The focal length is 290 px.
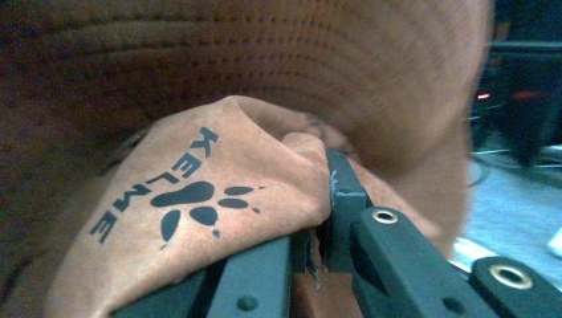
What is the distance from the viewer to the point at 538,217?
1252mm

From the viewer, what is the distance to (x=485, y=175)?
5.109 ft

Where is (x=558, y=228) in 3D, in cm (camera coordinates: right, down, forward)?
(115.6, 29.1, 119.2)

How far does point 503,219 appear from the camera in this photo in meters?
1.27

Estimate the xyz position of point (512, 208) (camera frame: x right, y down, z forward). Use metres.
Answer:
(1.069, 0.231, 1.318)

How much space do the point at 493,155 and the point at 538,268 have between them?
0.84m

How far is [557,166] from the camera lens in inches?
60.27

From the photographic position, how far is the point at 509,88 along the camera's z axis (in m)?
1.59

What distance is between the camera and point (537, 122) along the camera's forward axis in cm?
146.4

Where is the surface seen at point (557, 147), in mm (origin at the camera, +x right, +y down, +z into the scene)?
(1513, -60, 1565)

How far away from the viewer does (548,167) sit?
1535 millimetres

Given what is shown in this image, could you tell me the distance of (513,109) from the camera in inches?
63.04

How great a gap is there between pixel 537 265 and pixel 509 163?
0.75 metres

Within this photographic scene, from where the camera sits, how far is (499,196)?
4.585 ft
